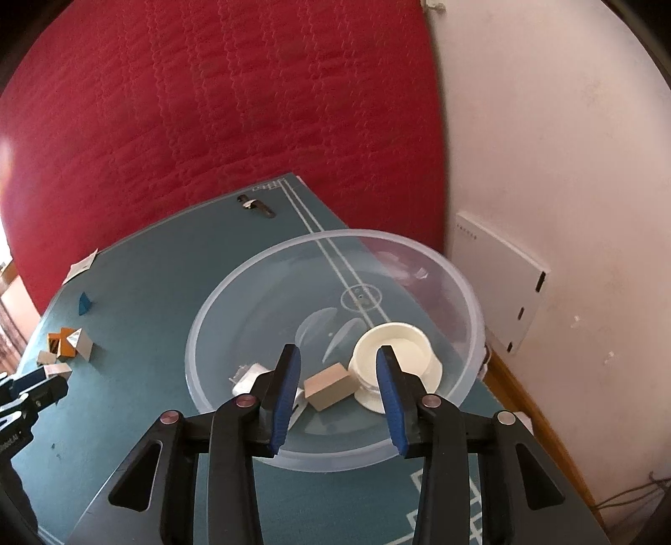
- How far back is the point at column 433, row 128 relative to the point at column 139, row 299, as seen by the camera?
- 370 mm
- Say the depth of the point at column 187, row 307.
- 267 mm
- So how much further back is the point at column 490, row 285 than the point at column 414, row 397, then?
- 654 mm
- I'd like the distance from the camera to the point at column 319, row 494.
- 115 mm
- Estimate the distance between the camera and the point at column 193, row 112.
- 469 mm
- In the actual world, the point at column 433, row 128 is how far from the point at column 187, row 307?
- 812 mm
